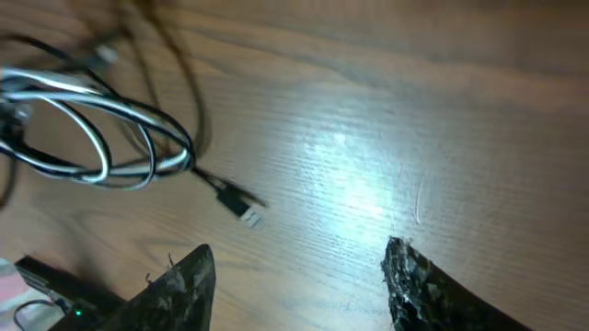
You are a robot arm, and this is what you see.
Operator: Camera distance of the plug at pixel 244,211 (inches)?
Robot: 10.2in
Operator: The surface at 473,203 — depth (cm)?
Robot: 17.6cm
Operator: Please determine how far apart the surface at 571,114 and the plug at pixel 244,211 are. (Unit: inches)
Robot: 8.7in
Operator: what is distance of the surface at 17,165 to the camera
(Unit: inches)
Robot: 15.8in
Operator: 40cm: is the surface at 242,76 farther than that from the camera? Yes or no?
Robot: no
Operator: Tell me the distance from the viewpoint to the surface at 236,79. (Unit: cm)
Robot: 20.2cm
